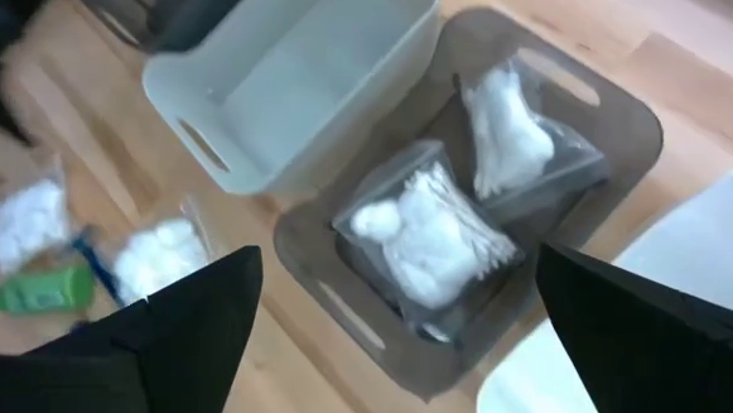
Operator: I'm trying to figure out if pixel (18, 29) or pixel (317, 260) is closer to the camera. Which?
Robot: Pixel (317, 260)
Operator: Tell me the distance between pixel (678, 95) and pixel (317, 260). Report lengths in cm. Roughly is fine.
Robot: 29 centimeters
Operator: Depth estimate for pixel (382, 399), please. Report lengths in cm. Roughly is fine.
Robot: 30 centimeters
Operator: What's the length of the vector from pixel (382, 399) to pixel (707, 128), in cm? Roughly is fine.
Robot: 29 centimeters
